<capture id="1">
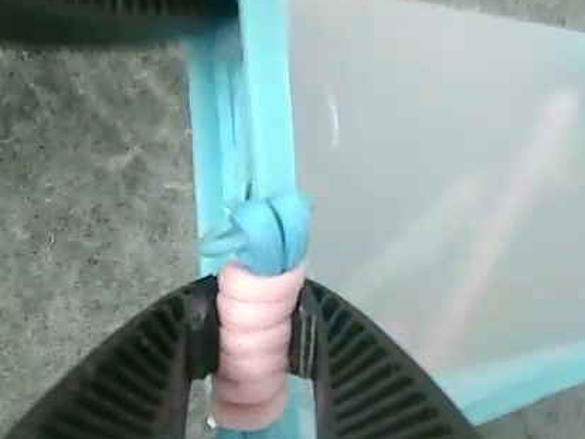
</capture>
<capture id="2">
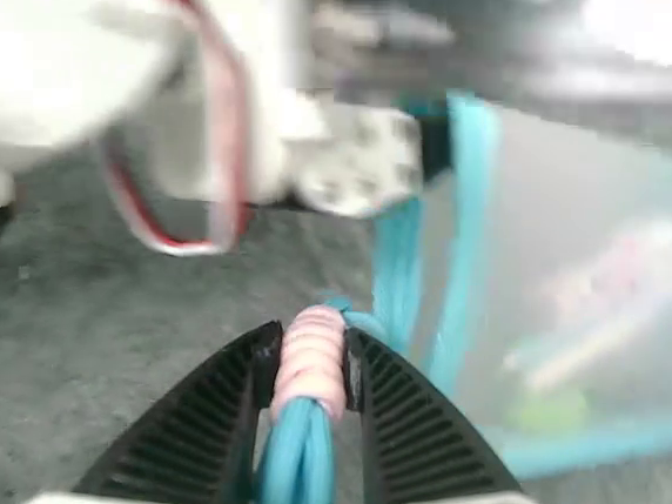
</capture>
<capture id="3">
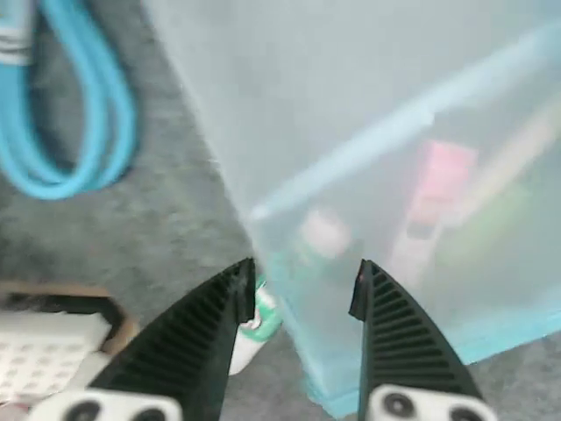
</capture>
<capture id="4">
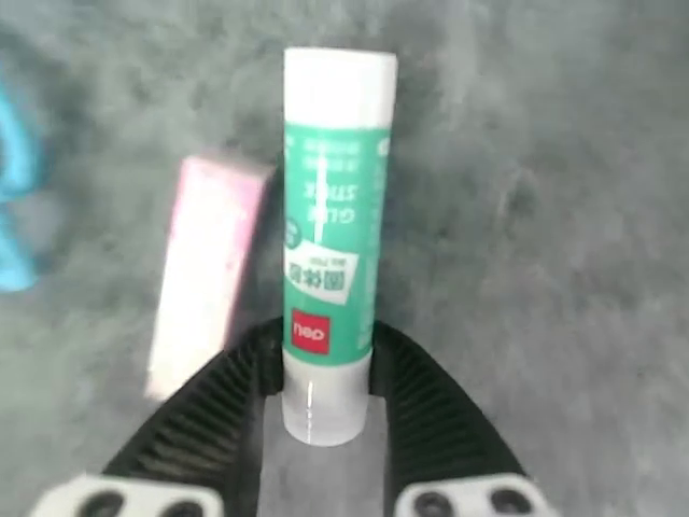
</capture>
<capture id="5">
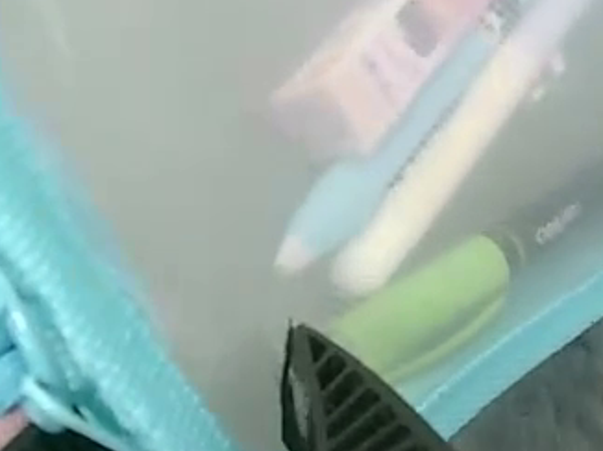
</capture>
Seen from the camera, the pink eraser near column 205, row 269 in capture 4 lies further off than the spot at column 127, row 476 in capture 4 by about 3.3 centimeters.
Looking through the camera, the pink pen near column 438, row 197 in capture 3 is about 16.0 centimeters away.
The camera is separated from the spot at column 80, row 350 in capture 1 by 22.8 centimeters.
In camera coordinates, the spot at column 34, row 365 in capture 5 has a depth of 10.8 centimeters.
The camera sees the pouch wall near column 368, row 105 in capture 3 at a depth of 14.5 centimeters.
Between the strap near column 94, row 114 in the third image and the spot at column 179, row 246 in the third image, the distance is 6.1 centimeters.
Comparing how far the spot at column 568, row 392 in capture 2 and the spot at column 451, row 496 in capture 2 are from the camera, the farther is the spot at column 568, row 392 in capture 2.
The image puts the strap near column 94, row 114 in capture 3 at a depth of 14.4 centimeters.
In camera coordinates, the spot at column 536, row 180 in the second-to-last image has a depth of 11.6 centimeters.
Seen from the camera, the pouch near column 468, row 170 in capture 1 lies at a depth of 24.6 centimeters.
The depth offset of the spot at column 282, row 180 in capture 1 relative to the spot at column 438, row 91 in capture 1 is -10.3 centimeters.
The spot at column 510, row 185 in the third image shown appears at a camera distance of 15.8 centimeters.
